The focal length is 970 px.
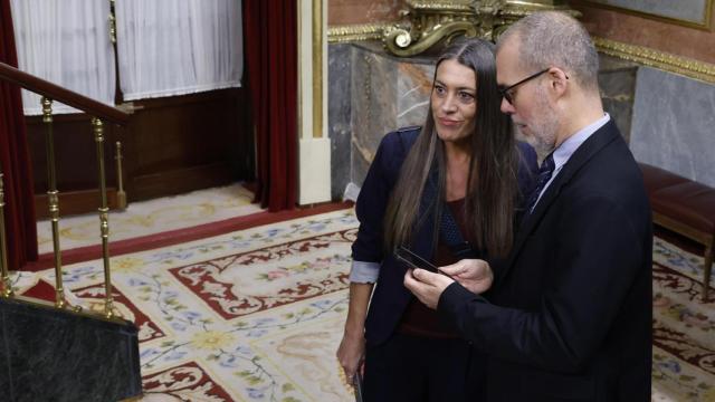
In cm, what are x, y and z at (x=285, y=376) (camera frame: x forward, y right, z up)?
(429, -32, -78)

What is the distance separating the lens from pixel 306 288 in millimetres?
5168

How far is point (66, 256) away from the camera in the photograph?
5543 millimetres

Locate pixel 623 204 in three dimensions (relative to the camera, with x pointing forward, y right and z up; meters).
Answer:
(1.90, 0.52, -0.01)

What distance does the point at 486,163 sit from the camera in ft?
8.33

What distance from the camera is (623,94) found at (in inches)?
243

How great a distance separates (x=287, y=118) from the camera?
615cm

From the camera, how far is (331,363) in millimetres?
4391

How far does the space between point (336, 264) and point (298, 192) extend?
100 cm

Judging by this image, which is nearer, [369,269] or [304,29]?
[369,269]

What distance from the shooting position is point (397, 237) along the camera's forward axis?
256 centimetres

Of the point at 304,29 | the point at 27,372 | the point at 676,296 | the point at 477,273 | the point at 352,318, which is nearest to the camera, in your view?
the point at 477,273

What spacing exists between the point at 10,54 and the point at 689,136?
393 centimetres

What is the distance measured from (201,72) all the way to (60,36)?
0.94 metres

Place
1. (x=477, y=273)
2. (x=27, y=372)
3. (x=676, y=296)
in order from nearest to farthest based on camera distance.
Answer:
(x=477, y=273) < (x=27, y=372) < (x=676, y=296)

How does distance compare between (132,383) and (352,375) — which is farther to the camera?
(132,383)

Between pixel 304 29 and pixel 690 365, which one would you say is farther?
pixel 304 29

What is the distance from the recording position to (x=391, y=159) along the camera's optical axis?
2.62 meters

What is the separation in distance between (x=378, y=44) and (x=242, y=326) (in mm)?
2337

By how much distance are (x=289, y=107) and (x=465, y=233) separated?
3711mm

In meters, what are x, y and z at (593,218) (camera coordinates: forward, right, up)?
(1.89, 0.46, -0.03)

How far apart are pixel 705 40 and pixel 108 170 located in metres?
3.77

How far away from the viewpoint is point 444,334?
101 inches
